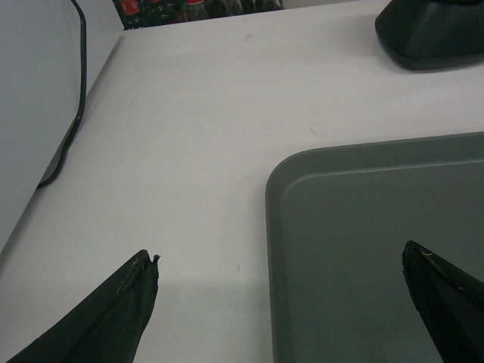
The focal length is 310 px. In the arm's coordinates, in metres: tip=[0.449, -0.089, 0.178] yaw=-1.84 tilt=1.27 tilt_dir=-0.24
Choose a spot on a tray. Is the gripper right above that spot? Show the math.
Tray: at (345, 206)
Going straight down, the gripper lands at: (278, 316)
Error right in the picture ~ 0.048 m
Error up in the picture ~ 0.069 m
Picture right, in the arm's axes = (cos(yaw), sin(yaw)) = (cos(-1.84), sin(-1.84)) = (-0.266, -0.964)
Picture up, in the arm's axes = (-sin(yaw), cos(yaw)) = (0.964, -0.266)
Move = error right * picture right + error up * picture up = 0.048 * (-0.266, -0.964) + 0.069 * (0.964, -0.266) = (0.054, -0.065) m
Goal = tip + move = (0.449, -0.089) + (0.054, -0.065) = (0.503, -0.154) m
Distance to move = sqrt(0.054**2 + (-0.065)**2) = 0.085 m
Lined up (within 0.02 m)? 0.085 >= 0.02, so no
